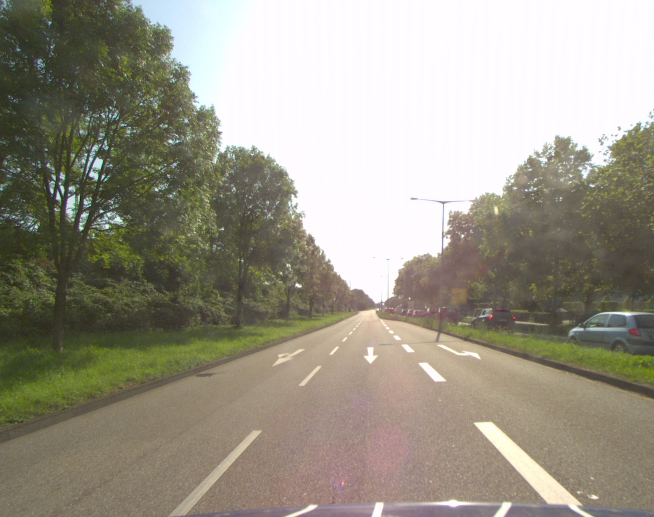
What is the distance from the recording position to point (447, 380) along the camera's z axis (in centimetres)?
824

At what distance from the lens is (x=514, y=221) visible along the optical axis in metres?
26.8

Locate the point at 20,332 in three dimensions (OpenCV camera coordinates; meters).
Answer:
(-9.84, 2.53, 13.68)

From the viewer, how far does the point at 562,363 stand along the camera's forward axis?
27.4 feet

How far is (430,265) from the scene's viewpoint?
67.0 meters

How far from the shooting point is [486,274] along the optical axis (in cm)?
4361

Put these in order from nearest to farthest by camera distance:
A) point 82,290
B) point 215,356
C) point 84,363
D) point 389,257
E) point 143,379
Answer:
point 143,379
point 84,363
point 215,356
point 82,290
point 389,257

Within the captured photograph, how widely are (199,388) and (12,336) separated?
8.82 meters

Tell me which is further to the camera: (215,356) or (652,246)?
(652,246)

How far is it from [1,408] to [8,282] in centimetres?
1346

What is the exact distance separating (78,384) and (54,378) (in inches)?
41.8

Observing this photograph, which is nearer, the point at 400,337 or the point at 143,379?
the point at 143,379

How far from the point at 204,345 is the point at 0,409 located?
902 cm

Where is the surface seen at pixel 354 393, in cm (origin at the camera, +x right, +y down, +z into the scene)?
(60, 275, 741)

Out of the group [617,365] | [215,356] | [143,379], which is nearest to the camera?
[617,365]

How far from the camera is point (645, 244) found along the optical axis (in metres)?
24.0

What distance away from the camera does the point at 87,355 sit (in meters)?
12.5

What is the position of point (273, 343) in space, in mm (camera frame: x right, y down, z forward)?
(-2444, 4137, 18387)

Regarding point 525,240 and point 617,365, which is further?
point 525,240

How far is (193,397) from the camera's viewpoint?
7789 mm

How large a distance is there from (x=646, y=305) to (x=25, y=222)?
7467cm

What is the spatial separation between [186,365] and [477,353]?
9.44 meters

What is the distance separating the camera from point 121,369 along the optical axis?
982cm
